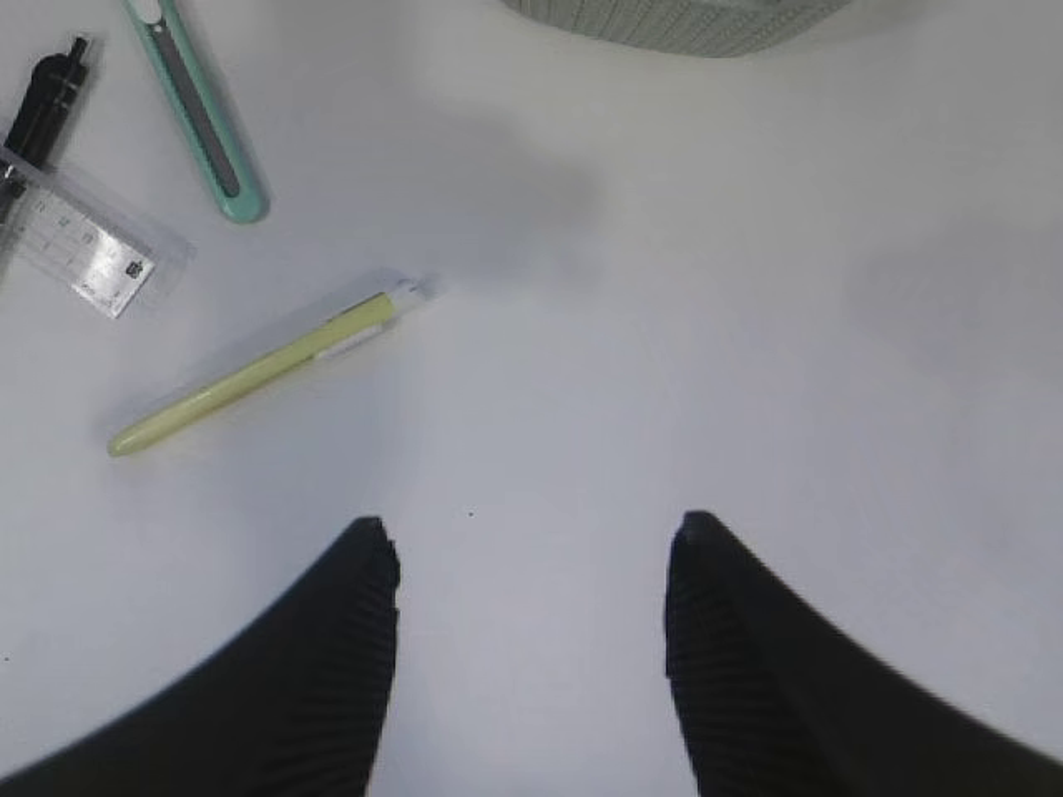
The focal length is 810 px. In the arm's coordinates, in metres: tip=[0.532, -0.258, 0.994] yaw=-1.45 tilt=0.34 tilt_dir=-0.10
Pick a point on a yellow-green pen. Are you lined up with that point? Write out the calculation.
Yellow-green pen: at (359, 322)
Going straight down, the gripper lands at: (478, 383)
Gap right in the picture ≈ -0.044 m
Gap up in the picture ≈ 0.025 m
Picture right, in the arm's axes = (cos(yaw), sin(yaw)) = (cos(-1.45), sin(-1.45)) = (0.121, -0.993)
Picture up, in the arm's axes = (-sin(yaw), cos(yaw)) = (0.993, 0.121)
Move = gap right × picture right + gap up × picture up = -0.044 × (0.121, -0.993) + 0.025 × (0.993, 0.121) = (0.020, 0.047) m
Target = tip + move = (0.532, -0.258) + (0.020, 0.047) = (0.552, -0.211) m
Length of the move = √(0.020² + 0.047²) = 0.051 m
Lined up (within 0.02 m)? 0.051 ≥ 0.02, so no
